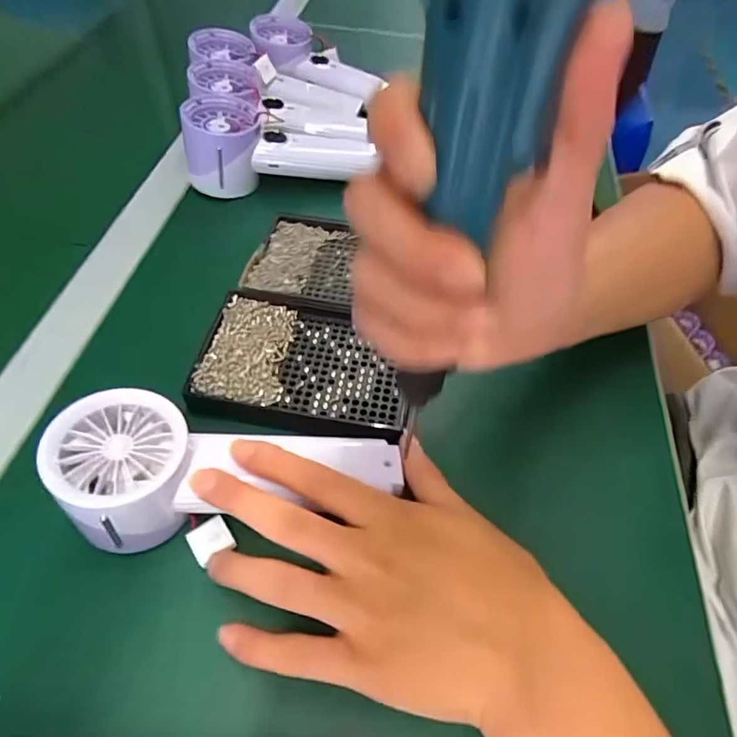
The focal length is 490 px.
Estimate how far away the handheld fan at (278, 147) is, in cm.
44.1
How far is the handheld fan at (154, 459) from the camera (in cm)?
26.0
